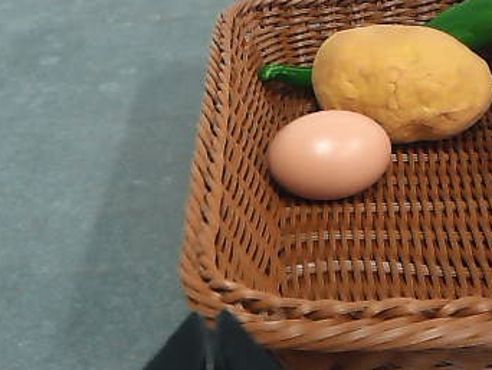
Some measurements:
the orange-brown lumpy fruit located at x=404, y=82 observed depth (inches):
12.8
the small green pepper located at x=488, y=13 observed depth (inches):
14.5
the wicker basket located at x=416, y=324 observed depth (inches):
7.6
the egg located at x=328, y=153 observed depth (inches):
11.9
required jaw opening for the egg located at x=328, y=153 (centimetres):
5.9
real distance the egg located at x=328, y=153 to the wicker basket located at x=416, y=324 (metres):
0.124
